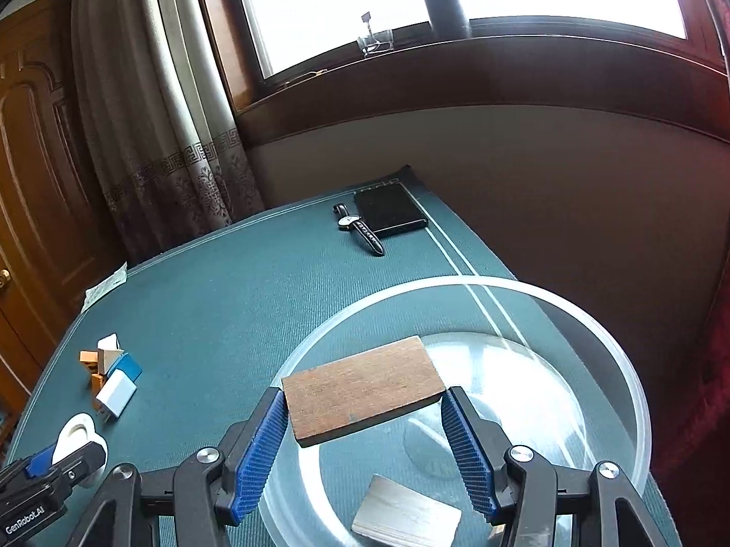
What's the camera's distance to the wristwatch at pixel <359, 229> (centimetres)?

37.5 cm

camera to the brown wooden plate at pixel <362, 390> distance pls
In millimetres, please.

116 mm

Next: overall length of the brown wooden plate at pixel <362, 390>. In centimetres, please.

5.9 cm

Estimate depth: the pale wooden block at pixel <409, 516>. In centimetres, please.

11.8 cm

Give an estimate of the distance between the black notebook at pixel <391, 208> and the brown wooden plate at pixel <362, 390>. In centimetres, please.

35.3 cm

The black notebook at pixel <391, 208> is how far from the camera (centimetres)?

42.2 cm

